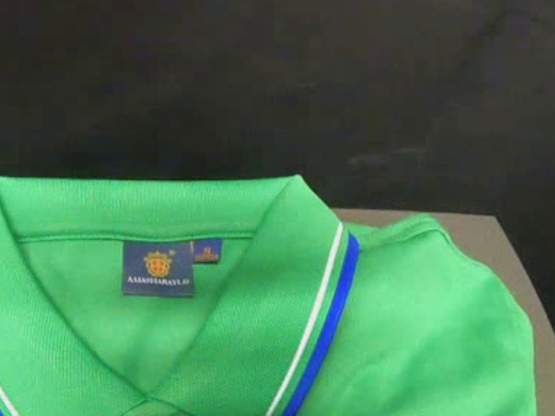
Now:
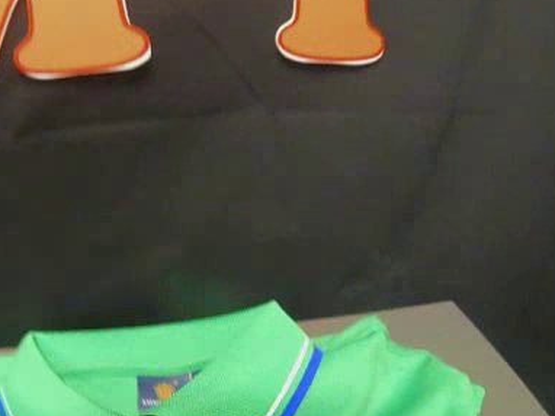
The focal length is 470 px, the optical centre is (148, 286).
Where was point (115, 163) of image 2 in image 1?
out of view
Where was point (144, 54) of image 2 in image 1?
out of view
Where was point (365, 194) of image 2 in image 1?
[391, 63]
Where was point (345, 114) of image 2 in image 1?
out of view
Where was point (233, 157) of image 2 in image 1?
[246, 1]
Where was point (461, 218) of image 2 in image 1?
[489, 112]
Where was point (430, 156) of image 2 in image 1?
[469, 40]
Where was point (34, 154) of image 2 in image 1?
out of view
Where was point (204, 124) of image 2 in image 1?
out of view
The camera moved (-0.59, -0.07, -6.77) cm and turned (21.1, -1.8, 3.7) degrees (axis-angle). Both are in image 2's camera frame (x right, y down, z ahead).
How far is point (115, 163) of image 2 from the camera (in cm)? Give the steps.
In image 1: out of view, so can't triangulate
Estimated depth ≈ 56.1 cm
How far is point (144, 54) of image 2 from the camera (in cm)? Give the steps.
In image 1: out of view, so can't triangulate
Estimated depth ≈ 48.0 cm
